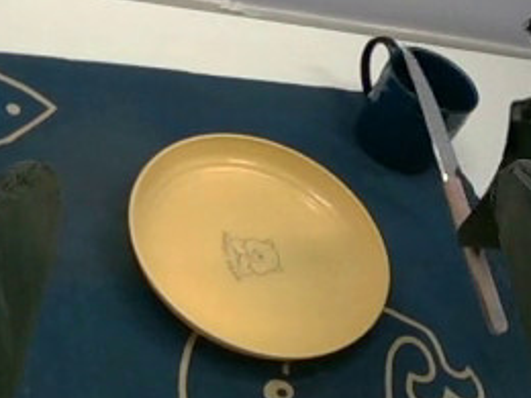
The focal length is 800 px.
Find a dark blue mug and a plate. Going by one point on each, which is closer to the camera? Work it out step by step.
Dark blue mug: at (391, 121), depth: about 70.7 cm
Plate: at (258, 247), depth: about 59.2 cm
Comparison: 59.2 < 70.7
Closer: plate
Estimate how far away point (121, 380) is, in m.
0.474
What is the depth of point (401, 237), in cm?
66.4
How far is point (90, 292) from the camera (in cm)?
51.0
